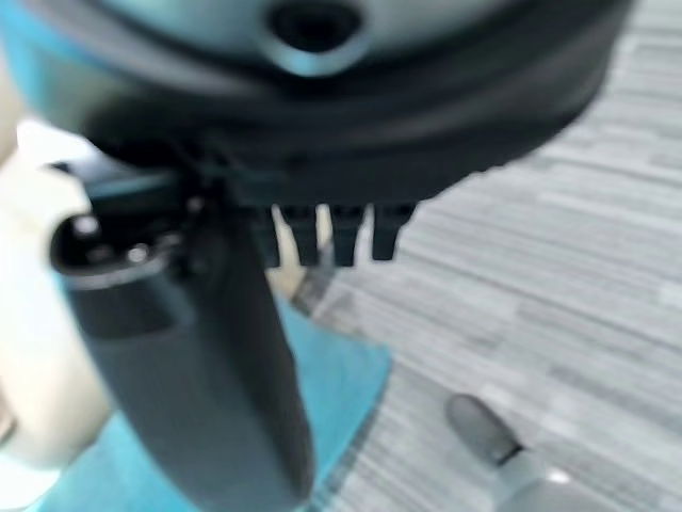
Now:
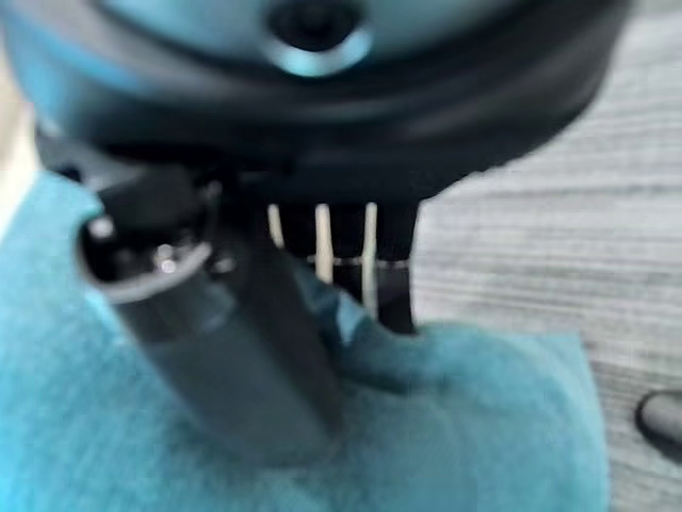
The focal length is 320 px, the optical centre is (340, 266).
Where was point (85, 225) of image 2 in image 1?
on the gripper
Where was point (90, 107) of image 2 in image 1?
on the gripper
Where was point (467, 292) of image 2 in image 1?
[366, 310]
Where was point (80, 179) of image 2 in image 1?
on the gripper
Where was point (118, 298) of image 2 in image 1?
moved
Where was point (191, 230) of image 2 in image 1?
moved
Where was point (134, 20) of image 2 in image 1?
on the gripper
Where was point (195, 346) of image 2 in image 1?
moved
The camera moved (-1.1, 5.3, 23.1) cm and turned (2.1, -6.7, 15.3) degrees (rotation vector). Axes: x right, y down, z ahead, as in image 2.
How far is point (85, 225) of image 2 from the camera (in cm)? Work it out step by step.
Same point in image 1: it moves with the camera, so can't triangulate
Depth ≈ 6.2 cm
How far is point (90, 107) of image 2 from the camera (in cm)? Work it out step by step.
Same point in image 1: it moves with the camera, so can't triangulate
Depth ≈ 4.7 cm
